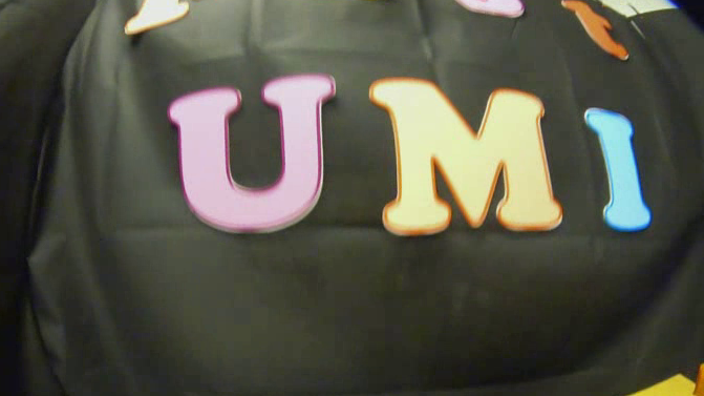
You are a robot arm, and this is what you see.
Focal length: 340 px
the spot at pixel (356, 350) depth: 48cm
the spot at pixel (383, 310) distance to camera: 49cm
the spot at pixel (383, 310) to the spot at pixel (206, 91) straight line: 53cm
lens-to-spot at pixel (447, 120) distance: 53cm
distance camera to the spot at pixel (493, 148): 52cm
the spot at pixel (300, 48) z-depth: 56cm
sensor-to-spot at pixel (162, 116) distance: 54cm
